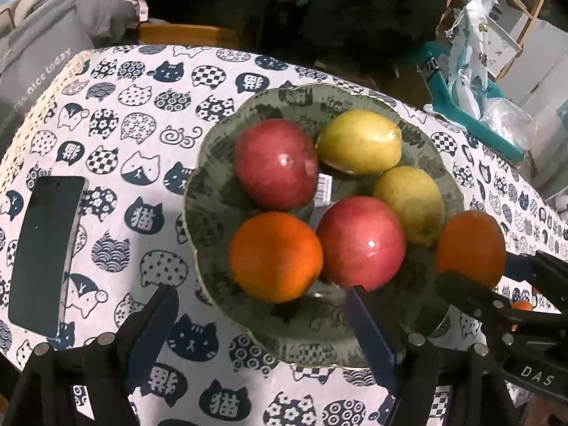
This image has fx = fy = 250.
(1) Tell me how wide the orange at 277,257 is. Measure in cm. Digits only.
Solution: 6.2
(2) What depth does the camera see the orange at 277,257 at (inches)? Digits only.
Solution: 6.1
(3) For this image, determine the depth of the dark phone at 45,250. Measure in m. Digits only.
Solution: 0.172
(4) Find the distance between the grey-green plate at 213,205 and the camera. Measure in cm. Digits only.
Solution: 21.0
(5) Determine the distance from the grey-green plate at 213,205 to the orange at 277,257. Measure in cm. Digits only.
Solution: 8.2
